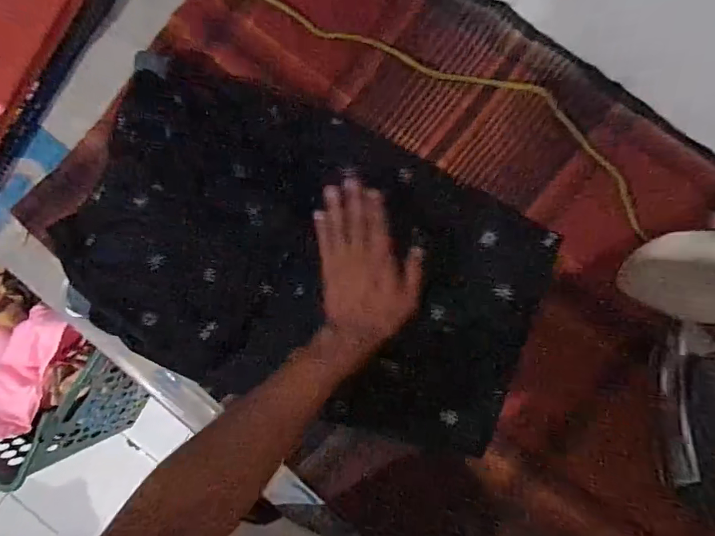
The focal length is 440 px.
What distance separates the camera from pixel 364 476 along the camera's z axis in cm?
54.5

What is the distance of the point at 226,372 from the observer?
20.98 inches

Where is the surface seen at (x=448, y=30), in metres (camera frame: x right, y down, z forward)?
(0.112, -0.298, 0.563)

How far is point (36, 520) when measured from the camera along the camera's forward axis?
131.5 cm

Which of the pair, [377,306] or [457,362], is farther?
[457,362]

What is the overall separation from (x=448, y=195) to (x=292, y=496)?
417mm

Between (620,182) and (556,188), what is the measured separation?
0.231 feet

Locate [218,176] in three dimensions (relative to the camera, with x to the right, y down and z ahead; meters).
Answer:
(-0.172, -0.113, 0.533)

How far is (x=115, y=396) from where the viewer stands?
90.5 centimetres

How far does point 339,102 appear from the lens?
21.76 inches

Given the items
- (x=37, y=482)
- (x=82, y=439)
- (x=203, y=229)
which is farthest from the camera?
(x=37, y=482)

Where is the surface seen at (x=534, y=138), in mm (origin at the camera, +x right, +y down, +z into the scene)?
(215, -158, 558)

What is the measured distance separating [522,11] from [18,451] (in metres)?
1.18

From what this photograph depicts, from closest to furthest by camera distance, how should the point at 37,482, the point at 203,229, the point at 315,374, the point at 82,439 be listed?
1. the point at 315,374
2. the point at 203,229
3. the point at 82,439
4. the point at 37,482

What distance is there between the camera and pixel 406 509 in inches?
21.29

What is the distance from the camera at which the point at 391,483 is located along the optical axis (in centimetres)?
54.6

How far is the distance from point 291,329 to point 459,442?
0.818ft

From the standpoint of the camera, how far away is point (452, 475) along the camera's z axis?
54.9 centimetres

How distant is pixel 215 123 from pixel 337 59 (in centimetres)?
17.3

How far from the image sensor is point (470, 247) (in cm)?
56.7

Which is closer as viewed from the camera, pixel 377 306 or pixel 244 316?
pixel 377 306

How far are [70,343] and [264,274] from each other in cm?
53.5

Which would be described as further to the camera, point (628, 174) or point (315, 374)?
point (628, 174)
